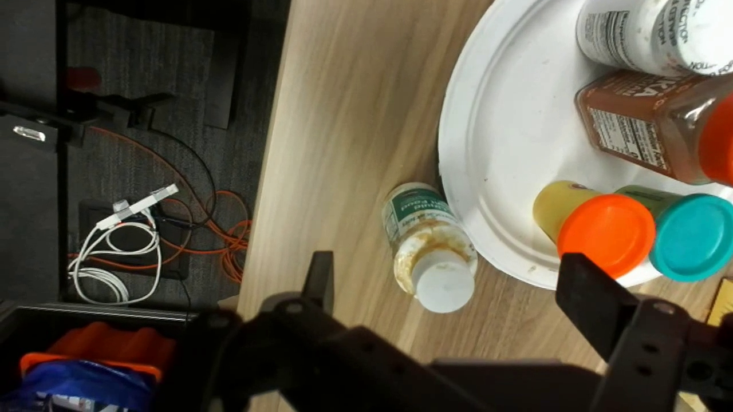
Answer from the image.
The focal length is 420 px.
Determine the physical width of the white bottle at pixel x=436, y=259. Reply in plain English. Answer: Maybe 1.5 in.
How far is the white bottle at pixel x=436, y=259 located from the white plate at pixel x=512, y=141? Reply in plain English. Answer: It's about 4.5 in.
Identify the one closer to the camera: the white plate at pixel x=512, y=141 or the orange lid at pixel x=607, y=232. Reply in plain English. Answer: Pretty sure it's the orange lid.
